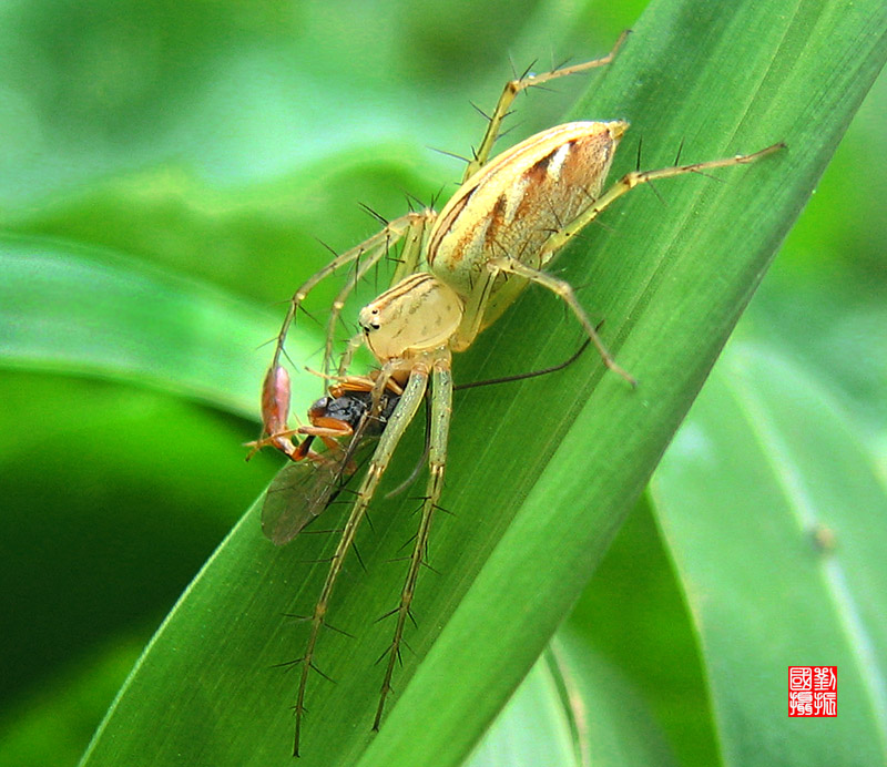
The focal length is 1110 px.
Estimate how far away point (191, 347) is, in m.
0.036
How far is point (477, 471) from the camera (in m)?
0.031
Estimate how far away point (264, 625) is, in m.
0.031
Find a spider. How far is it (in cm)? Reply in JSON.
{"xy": [460, 299], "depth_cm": 3.7}
